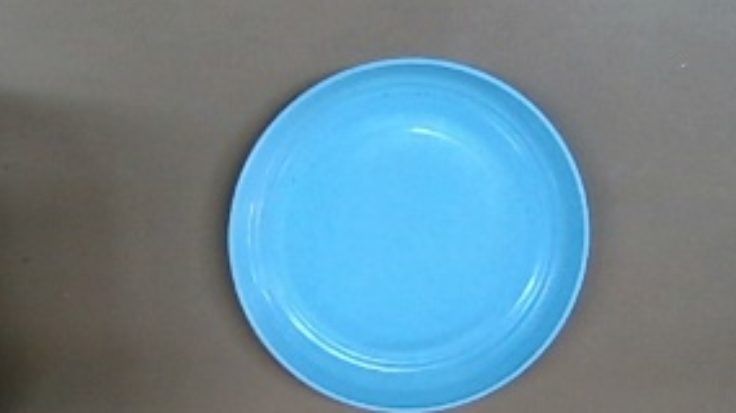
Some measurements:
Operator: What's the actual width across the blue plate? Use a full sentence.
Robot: The width across the blue plate works out to 19.8 cm.
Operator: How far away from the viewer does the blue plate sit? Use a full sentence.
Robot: Seen from the camera, the blue plate lies at a depth of 56.5 cm.
